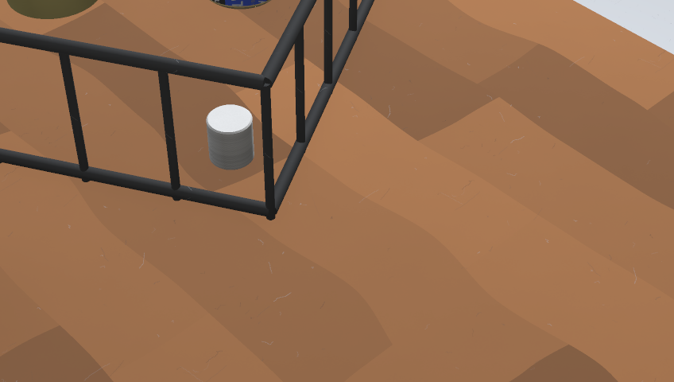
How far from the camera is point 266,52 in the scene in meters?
0.719

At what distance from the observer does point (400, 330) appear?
1.856 feet

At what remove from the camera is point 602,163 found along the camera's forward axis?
650 millimetres

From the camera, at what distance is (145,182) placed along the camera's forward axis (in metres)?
0.626

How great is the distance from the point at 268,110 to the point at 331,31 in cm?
10.7

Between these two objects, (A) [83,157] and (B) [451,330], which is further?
(A) [83,157]

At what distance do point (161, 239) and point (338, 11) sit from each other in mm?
213

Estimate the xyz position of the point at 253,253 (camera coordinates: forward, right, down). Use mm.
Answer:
(601, -41, 30)

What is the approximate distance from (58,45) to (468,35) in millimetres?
260

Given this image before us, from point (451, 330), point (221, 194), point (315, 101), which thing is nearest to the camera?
point (451, 330)

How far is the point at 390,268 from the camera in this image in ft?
1.949

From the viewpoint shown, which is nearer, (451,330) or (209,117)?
(451,330)

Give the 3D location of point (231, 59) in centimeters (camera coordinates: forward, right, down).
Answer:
(71.4, -6.1, -7.6)

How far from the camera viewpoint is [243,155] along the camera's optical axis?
64.0cm

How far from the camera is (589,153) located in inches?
25.81

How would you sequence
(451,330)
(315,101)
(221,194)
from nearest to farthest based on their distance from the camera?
1. (451,330)
2. (221,194)
3. (315,101)

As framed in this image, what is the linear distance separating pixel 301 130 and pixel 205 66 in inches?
3.63

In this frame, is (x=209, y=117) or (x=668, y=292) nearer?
(x=668, y=292)

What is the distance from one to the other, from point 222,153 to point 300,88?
0.053m

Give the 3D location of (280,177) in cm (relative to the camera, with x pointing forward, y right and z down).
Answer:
(62.9, -2.8, -0.7)

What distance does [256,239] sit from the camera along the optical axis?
60.8cm

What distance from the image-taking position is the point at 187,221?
61.7 centimetres

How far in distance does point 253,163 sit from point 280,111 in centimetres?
4.5
